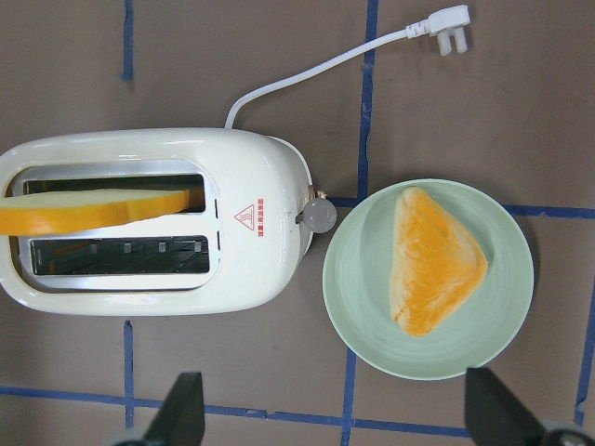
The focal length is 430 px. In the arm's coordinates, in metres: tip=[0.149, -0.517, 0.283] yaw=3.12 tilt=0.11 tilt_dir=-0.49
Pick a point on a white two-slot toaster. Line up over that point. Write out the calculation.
White two-slot toaster: at (252, 269)
Where the gripper would land: (338, 263)
Offset right in the picture ≈ -0.055 m
Offset up in the picture ≈ 0.019 m
Picture right, in the arm's axes = (cos(yaw), sin(yaw)) = (cos(3.12), sin(3.12)) = (-1.000, 0.022)
Picture up, in the arm's axes = (-sin(yaw), cos(yaw)) = (-0.022, -1.000)
Move = offset right × picture right + offset up × picture up = -0.055 × (-1.000, 0.022) + 0.019 × (-0.022, -1.000) = (0.055, -0.020) m
New position = tip + move = (0.149, -0.517) + (0.055, -0.020) = (0.204, -0.537) m
Distance to move = √(0.055² + (-0.020)²) = 0.059 m
Already lined up (within 0.02 m)? 0.059 ≥ 0.02, so no
